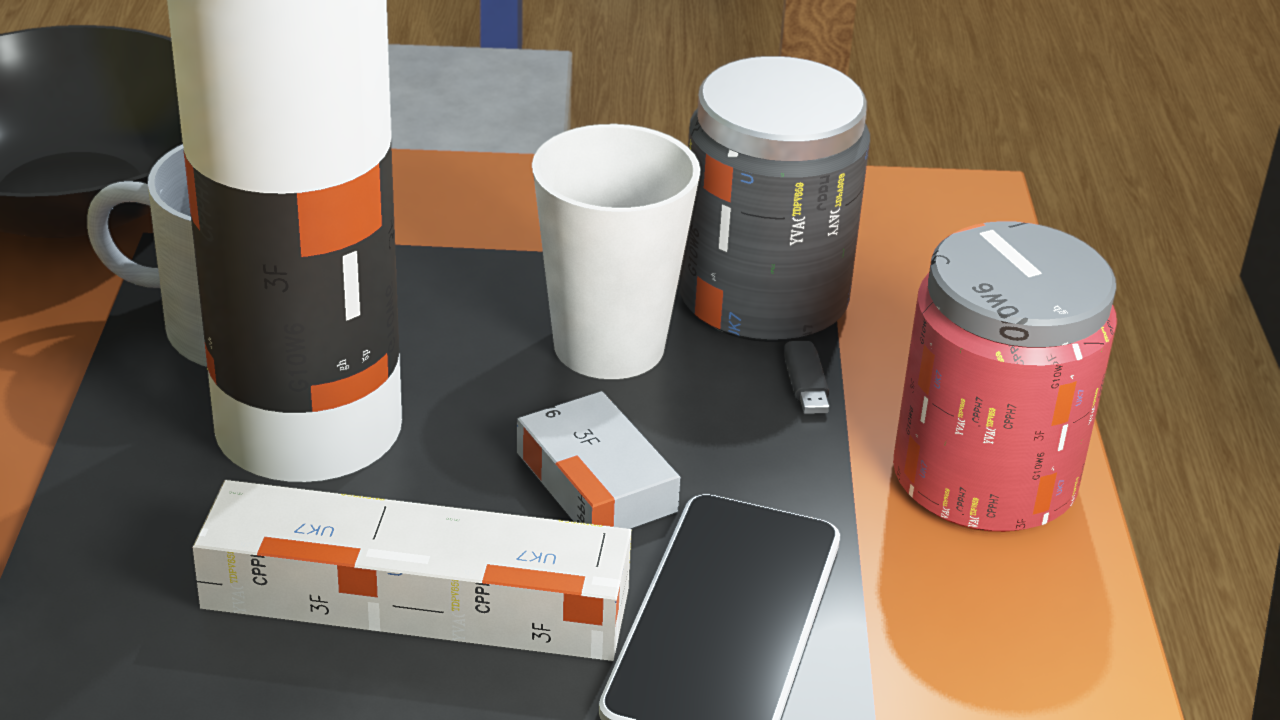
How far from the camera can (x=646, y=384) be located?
38.69 inches

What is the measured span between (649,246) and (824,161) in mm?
97

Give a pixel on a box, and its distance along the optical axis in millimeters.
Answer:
(597, 464), 897 millimeters

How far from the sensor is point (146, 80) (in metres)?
1.139

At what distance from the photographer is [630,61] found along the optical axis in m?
3.179

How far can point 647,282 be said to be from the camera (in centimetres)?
94.7

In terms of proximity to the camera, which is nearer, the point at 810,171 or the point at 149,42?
the point at 810,171

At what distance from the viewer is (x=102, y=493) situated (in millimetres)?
900

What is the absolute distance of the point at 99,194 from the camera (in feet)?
3.198

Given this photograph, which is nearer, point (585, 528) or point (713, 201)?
point (585, 528)

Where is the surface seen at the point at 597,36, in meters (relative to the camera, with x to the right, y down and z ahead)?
(-0.069, -0.527, 3.243)

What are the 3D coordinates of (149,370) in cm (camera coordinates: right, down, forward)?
(-24.0, 0.5, 97.5)

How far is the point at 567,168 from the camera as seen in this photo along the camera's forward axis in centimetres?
97.5

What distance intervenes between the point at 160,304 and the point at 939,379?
40.7cm

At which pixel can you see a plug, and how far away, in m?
(806, 376), 0.978 m

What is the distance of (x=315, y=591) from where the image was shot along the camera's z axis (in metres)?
0.827

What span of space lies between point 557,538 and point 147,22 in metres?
2.578

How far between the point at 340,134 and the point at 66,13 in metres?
2.591

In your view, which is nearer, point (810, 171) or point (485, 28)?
point (810, 171)
